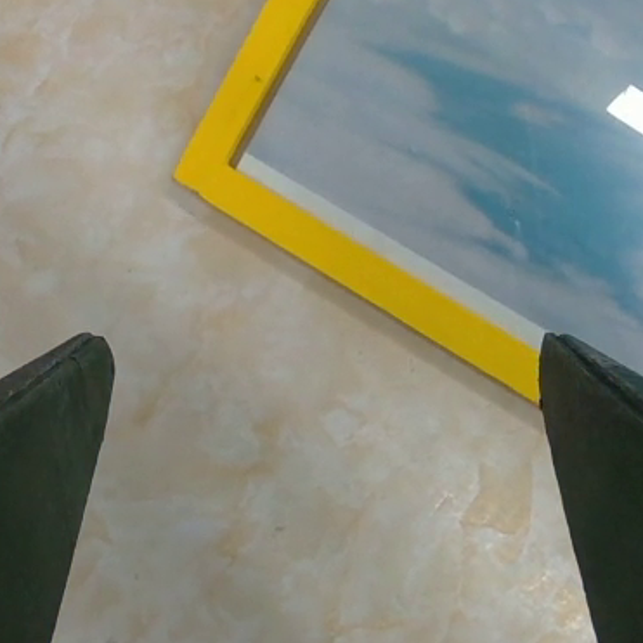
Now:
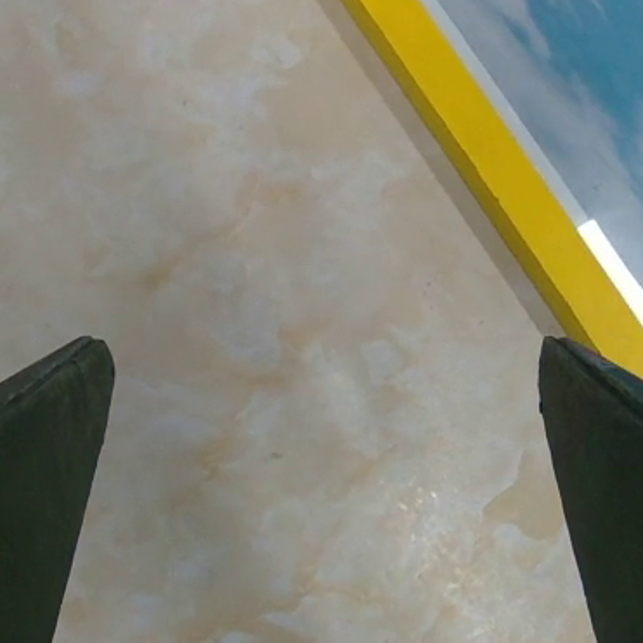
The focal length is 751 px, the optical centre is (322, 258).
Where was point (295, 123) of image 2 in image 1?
[219, 259]
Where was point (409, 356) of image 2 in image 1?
[362, 415]
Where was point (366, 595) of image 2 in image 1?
[385, 623]
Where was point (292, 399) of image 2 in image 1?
[279, 479]
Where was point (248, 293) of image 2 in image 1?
[220, 404]
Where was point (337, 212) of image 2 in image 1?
[271, 318]
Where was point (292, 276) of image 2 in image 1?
[250, 380]
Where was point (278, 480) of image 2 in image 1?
[286, 549]
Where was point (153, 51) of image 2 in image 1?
[94, 237]
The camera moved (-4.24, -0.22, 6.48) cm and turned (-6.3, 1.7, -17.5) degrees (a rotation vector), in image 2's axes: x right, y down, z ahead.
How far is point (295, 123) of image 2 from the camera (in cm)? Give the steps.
Match in image 1: (219, 259)
Lens distortion: small
Corrected for the turn = (219, 259) rotated by (6.3, -1.7, 17.5) degrees = (213, 142)
Parallax in x = 213 - 295 = -82 px
Pixels from centre = 213 - 322 = -109 px
Depth = (focal length * move right - pixels from centre * move ahead) / parallax = (751 * (-4.24) - (-109) * 6.48) / (-82) = (-3184.24 - (-706.32)) / (-82) = -2477.92 / (-82) = 30.2 cm
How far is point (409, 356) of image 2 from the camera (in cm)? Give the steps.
Match in image 1: (362, 415)
Lens distortion: small
Corrected for the turn = (362, 415) rotated by (6.3, -1.7, 17.5) degrees = (304, 333)
Parallax in x = 304 - 409 = -105 px
Pixels from centre = 304 - 322 = -18 px
Depth = (focal length * move right - pixels from centre * move ahead) / parallax = (751 * (-4.24) - (-18) * 6.48) / (-105) = (-3184.24 - (-116.64)) / (-105) = -3067.6 / (-105) = 29.2 cm
